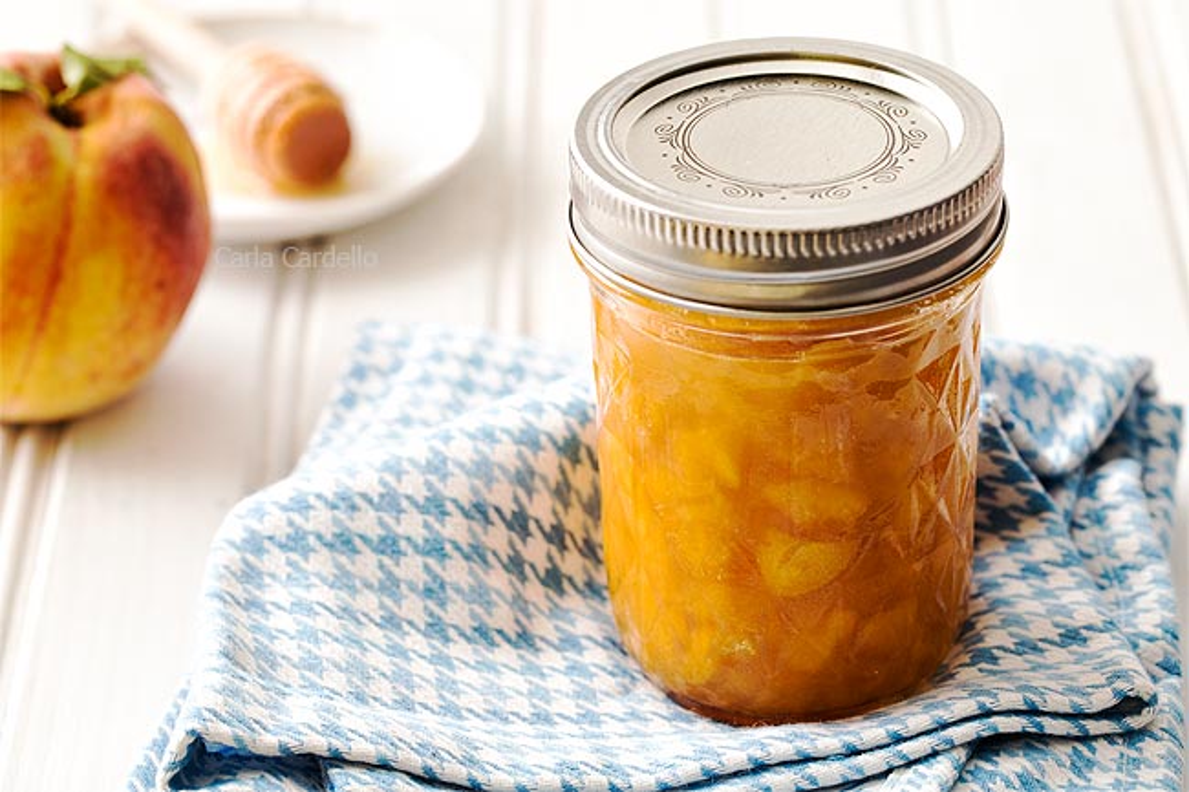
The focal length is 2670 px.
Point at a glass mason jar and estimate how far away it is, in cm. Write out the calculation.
Pixel: (785, 363)
Endpoints: (785, 39), (785, 719)
Size in pixels = 719 − 39 = 680 px
True size ≈ 11.7 cm
Distance from the camera = focal length × true size / size in pixels = 2670 × 11.7 / 680 = 45.9 cm
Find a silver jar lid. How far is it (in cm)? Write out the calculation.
Pixel: (787, 178)
Endpoints: (571, 178), (999, 174)
Size in pixels = √((999 − 571)² + (178 − 174)²) = 428 px
True size ≈ 7.1 cm
Distance from the camera = focal length × true size / size in pixels = 2670 × 7.1 / 428 = 44.3 cm
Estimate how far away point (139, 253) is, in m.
0.568
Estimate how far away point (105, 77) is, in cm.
57.6
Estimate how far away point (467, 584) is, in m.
0.518
